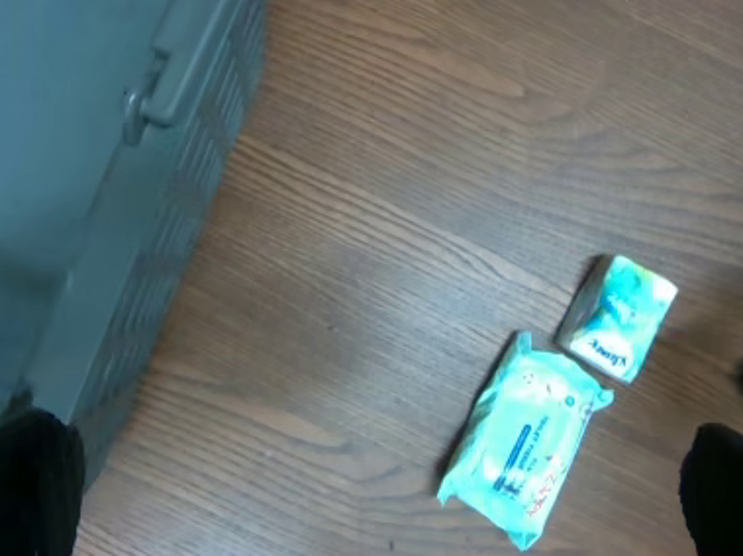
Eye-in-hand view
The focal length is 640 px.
- Which way is the basket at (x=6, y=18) from the hand, and how far along each of the hand's axes?
- The three-part move needed to put the fingertips on the basket is 25.0 centimeters left, 1.2 centimeters up and 37.1 centimeters forward.
- The small teal packet at (x=542, y=398) — left of the gripper or not? (yes/no)
- No.
- Advance the TCP 10 centimeters along its approach direction: would it remain short of the small teal packet at (x=542, y=398)? (yes/no)
- Yes.
